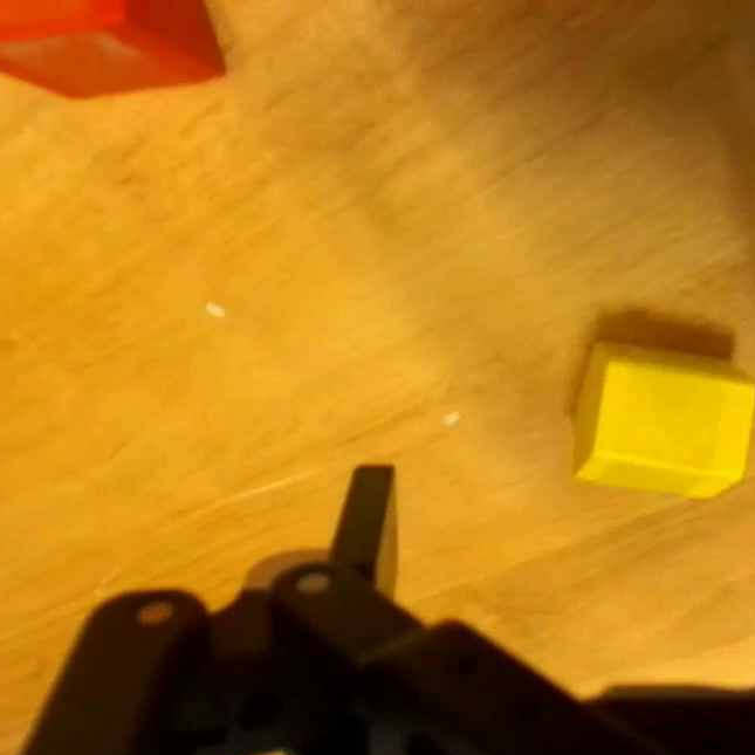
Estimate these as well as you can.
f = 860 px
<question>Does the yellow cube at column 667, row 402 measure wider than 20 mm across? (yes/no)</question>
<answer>yes</answer>
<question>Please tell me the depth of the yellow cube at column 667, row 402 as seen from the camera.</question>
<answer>222 mm</answer>
